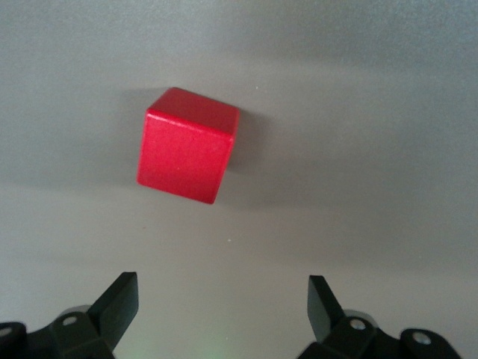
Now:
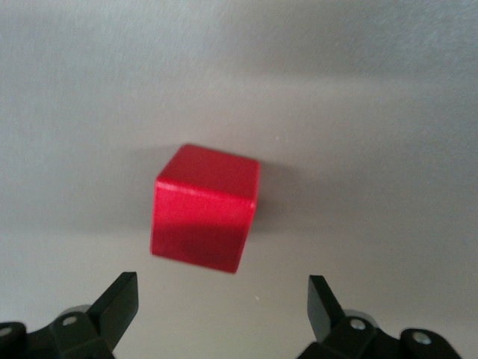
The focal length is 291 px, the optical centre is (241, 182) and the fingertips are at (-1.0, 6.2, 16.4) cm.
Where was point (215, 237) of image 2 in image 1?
[197, 167]
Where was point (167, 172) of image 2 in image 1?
[157, 106]
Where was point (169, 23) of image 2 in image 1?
out of view
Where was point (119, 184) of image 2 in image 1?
[107, 121]
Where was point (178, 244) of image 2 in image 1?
[163, 173]
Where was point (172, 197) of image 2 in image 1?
[161, 127]
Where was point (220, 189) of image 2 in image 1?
[204, 124]
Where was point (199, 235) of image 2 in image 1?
[183, 165]
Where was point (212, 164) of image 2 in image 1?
[197, 104]
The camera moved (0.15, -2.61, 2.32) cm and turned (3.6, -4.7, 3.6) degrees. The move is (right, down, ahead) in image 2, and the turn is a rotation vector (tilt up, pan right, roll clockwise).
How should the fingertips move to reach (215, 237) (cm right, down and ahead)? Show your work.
Same point in image 1: (197, 167)
Lens distortion: small
With the camera's turn undone = (197, 167) rotated by (-3.6, 4.7, -3.6) degrees = (221, 187)
Disparity in y = 187 - 237 = -50 px
Pixels from centre = 187 - 182 = 5 px
Depth = (focal length · move down - pixels from centre · move ahead) / disparity = (291 · (-2.61) - 5 · 2.32) / (-50) = (-759.51 - 11.6) / (-50) = -771.11 / (-50) = 15.4 cm
Right of the camera = (x - centre x) · depth / focal length = (215 - 241) · 15.4 / 291 = -1.4 cm
Down from the camera = (y - centre y) · depth / focal length = (237 - 182) · 15.4 / 291 = 2.9 cm
From the fingertips = (right, down, depth) - fingertips = (-1.4, 2.9, 15.4) - (-1.0, 6.2, 16.4) = (-0.4, -3.3, -1.0) cm
Between the fingers? no
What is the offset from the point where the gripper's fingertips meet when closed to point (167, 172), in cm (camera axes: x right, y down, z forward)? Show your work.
Same point in image 1: (157, 106)
Lens distortion: small
With the camera's turn undone = (157, 106) rotated by (-3.6, 4.7, -3.6) degrees = (179, 131)
Disparity in y = 131 - 172 = -41 px
Pixels from centre = 131 - 182 = -51 px
Depth = (focal length · move down - pixels from centre · move ahead) / disparity = (291 · (-2.61) - (-51) · 2.32) / (-41) = (-759.51 - (-118.32)) / (-41) = -641.19 / (-41) = 15.6 cm
Right of the camera = (x - centre x) · depth / focal length = (167 - 241) · 15.6 / 291 = -4.0 cm
Down from the camera = (y - centre y) · depth / focal length = (172 - 182) · 15.6 / 291 = -0.5 cm
From the fingertips = (right, down, depth) - fingertips = (-4.0, -0.5, 15.6) - (-1.0, 6.2, 16.4) = (-3.0, -6.7, -0.8) cm
Between the fingers? no
